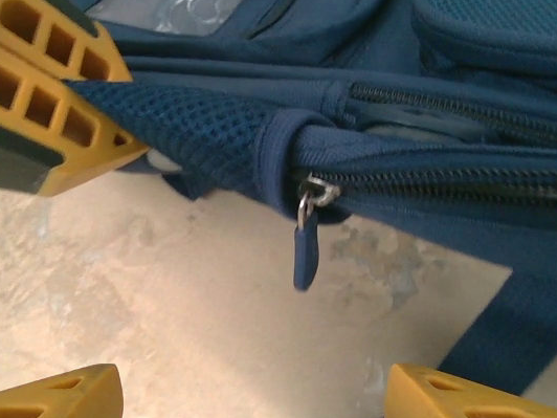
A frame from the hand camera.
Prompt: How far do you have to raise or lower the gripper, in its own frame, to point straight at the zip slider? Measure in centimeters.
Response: up by 3.6cm

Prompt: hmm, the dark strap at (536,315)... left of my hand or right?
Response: right

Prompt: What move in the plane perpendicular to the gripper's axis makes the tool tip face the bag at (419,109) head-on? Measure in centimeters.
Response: right by 4.5cm and up by 5.2cm

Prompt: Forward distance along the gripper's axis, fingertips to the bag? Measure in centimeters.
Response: 4.9cm

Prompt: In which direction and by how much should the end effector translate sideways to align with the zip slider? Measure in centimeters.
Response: right by 1.5cm

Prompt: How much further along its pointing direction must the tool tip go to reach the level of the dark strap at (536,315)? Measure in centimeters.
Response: 5.1cm

